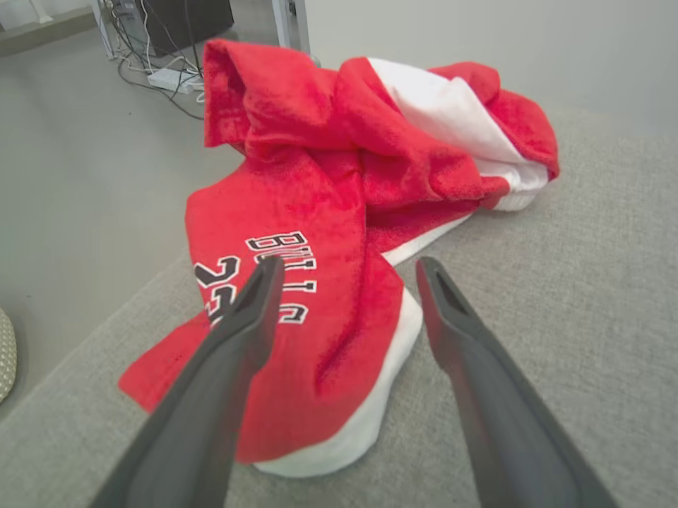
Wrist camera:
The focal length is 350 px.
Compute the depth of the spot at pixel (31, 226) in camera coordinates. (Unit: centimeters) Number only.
81.6

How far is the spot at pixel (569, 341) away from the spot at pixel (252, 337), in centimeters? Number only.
12.3

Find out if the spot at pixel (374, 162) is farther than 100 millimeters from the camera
yes

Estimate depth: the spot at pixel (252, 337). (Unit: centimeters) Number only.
7.9

